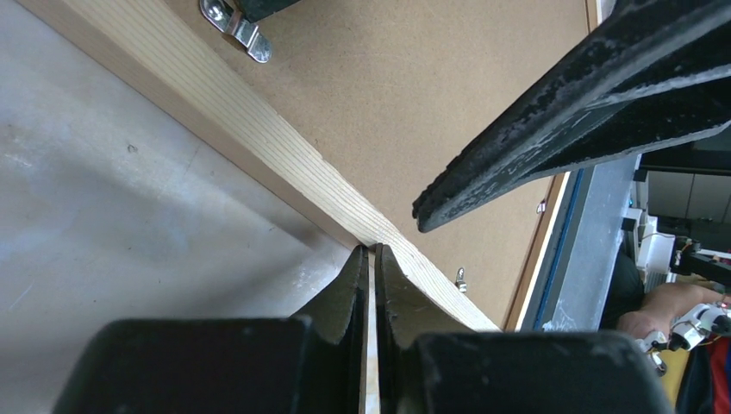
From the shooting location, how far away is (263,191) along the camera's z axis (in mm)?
130

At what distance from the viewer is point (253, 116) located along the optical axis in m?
0.11

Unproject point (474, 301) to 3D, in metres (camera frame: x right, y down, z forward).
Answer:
(0.075, 0.069, 0.270)

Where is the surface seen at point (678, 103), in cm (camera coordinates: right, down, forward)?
(7.0, -2.4, 8.4)

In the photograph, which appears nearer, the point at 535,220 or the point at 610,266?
the point at 535,220

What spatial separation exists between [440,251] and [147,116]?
168mm

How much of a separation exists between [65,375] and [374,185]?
0.392 ft

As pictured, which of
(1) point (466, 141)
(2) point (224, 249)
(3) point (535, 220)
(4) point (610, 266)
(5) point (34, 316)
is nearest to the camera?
(5) point (34, 316)

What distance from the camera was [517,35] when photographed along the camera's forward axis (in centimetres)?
25.3

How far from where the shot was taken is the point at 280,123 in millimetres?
116

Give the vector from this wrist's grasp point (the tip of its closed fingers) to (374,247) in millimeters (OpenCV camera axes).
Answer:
(1, -3, 3)

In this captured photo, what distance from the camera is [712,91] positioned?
0.08 m

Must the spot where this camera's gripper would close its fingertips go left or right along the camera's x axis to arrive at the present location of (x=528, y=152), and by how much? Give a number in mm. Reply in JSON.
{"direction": "right", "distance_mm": 29}

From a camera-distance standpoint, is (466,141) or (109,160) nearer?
(109,160)

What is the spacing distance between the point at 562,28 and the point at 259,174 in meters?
0.32

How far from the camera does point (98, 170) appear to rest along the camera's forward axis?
0.09 m

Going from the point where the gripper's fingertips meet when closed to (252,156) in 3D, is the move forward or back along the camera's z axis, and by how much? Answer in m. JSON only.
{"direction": "back", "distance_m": 0.037}

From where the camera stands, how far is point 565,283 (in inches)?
19.18

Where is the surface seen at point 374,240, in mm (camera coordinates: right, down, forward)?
(1, 13, 152)

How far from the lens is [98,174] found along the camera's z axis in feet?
0.30

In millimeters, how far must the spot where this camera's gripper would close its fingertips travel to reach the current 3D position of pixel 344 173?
35

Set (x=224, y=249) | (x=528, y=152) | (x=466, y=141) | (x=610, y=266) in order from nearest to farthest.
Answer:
(x=528, y=152), (x=224, y=249), (x=466, y=141), (x=610, y=266)

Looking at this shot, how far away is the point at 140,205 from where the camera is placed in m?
0.10

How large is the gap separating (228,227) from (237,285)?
0.02m

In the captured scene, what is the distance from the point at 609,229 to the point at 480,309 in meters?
0.55

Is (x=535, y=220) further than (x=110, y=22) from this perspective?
Yes
